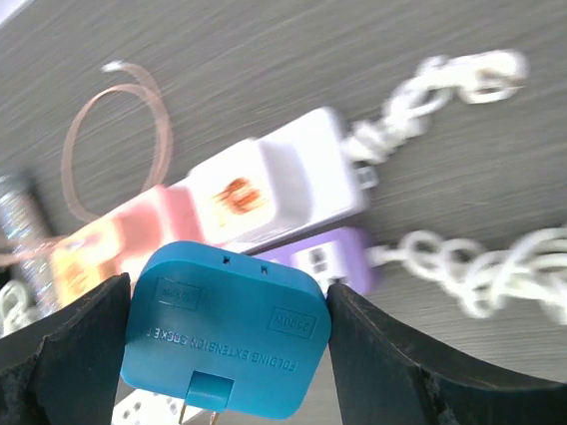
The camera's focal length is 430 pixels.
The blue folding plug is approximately 0.064 m in width.
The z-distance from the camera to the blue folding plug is 0.140 m.
